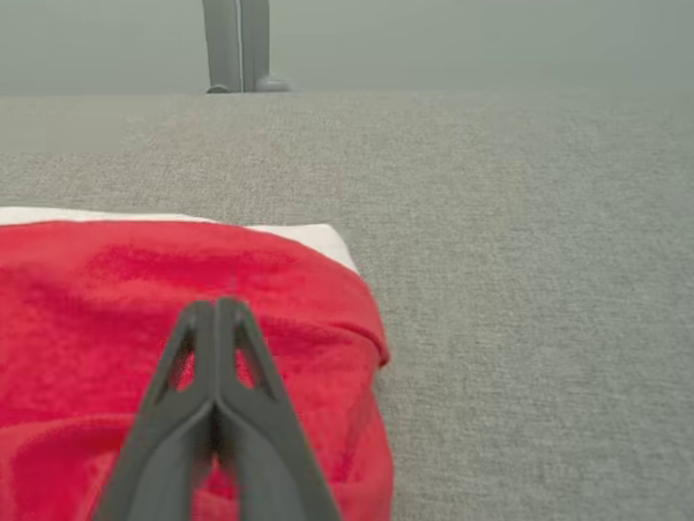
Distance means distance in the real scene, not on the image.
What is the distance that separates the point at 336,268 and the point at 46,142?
0.217m

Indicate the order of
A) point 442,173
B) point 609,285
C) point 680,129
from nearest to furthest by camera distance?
point 609,285, point 442,173, point 680,129

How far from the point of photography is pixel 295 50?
0.674 metres

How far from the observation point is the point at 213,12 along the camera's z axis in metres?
0.629

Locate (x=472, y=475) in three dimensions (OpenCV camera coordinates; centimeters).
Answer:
(3.4, 6.1, 17.5)

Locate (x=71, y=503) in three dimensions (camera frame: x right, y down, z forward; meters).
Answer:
(-0.055, 0.050, 0.106)

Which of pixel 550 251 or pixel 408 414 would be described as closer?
pixel 408 414

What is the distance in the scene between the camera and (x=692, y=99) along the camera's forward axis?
1.287ft

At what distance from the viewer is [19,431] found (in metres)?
0.109

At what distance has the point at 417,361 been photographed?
7.99 inches

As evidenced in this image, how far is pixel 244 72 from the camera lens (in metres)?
0.685

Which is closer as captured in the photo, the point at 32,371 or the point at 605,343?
the point at 32,371

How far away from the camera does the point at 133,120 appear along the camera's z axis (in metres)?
0.323

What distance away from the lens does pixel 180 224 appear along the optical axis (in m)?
0.162

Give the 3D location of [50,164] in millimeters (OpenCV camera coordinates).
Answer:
(-155, -52, 275)

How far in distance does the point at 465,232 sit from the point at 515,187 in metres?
0.047

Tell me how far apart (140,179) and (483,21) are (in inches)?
20.30

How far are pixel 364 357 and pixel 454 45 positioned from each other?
1.991 feet

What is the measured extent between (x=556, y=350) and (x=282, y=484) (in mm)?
166

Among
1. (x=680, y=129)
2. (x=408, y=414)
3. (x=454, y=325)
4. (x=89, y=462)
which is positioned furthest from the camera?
(x=680, y=129)

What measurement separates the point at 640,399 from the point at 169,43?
604 millimetres

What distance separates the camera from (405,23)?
665 mm

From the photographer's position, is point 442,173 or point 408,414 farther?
point 442,173
